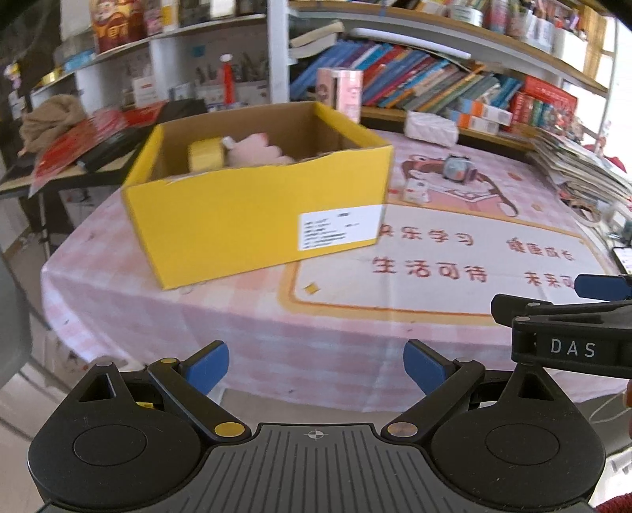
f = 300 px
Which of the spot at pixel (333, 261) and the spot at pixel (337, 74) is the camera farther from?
spot at pixel (337, 74)
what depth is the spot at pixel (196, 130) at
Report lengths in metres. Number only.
0.354
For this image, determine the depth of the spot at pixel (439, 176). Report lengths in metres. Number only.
0.474
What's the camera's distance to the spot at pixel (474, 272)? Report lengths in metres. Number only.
0.300
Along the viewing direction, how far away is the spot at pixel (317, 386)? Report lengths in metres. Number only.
0.315
